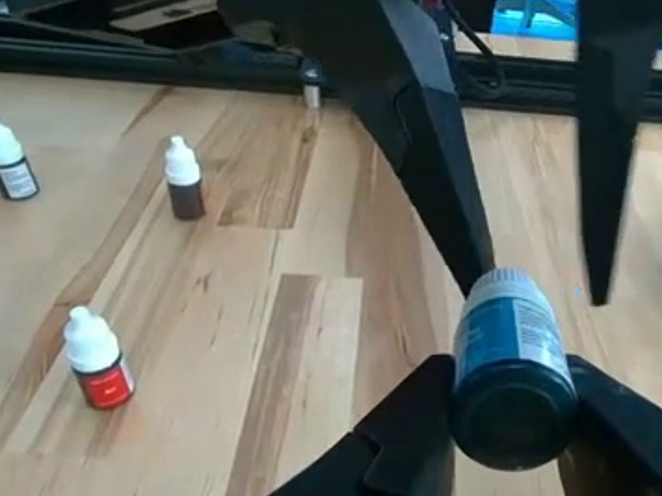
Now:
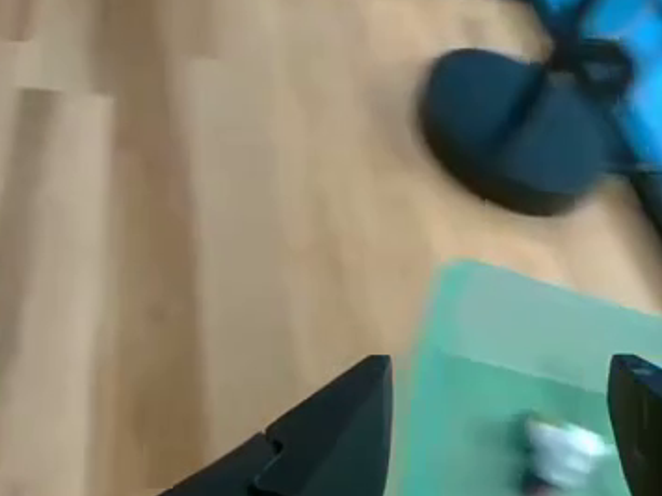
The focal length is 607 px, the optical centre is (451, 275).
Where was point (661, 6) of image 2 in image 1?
out of view
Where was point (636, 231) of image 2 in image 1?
out of view
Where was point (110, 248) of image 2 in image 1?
hidden
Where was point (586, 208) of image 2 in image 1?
out of view
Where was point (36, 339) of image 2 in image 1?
out of view
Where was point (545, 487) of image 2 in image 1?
out of view
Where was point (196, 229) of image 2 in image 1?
hidden
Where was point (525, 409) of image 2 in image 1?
out of view
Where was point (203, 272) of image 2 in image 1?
[454, 483]
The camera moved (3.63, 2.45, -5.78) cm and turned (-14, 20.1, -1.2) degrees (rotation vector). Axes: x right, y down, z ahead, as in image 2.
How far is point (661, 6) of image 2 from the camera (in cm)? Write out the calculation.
Same point in image 1: out of view, so can't triangulate
Depth ≈ 317.1 cm
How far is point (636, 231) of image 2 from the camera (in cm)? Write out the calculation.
Same point in image 1: out of view, so can't triangulate
Depth ≈ 45.4 cm
